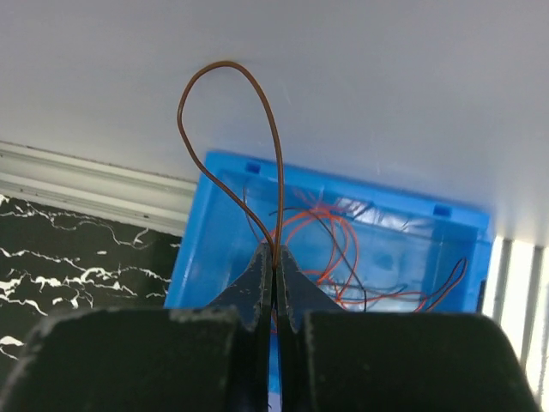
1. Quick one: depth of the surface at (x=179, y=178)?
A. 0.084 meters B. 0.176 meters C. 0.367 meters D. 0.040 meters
C.
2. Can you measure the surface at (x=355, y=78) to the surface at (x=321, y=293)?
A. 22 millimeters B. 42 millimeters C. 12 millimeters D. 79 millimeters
D.
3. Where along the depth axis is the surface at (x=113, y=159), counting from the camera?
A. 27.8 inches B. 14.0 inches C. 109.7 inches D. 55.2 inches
B.
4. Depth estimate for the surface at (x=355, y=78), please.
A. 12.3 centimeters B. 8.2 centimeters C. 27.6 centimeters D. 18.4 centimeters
A.
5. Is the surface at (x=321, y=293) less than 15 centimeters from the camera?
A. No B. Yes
B.
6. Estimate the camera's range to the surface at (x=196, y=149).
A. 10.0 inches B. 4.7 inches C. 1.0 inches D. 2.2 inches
A.
